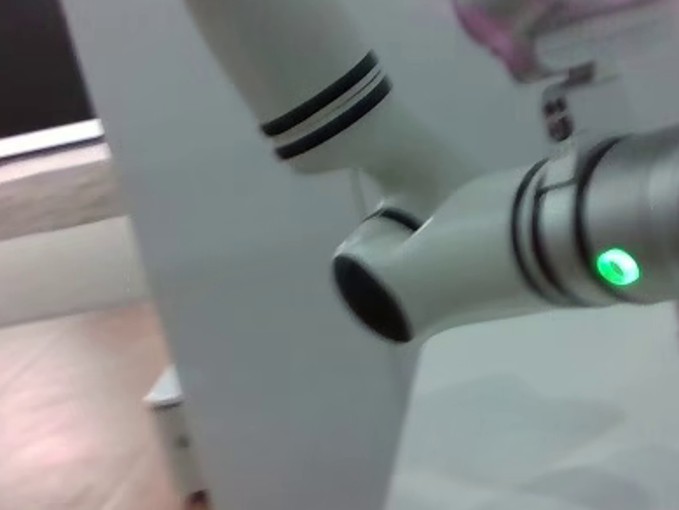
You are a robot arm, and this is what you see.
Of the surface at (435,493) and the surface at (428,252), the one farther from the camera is the surface at (435,493).
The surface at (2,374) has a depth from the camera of 3.03 meters.
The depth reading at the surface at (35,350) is 3.18 meters.
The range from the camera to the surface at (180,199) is 1.50 meters.
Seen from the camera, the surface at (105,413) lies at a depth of 2.62 meters.
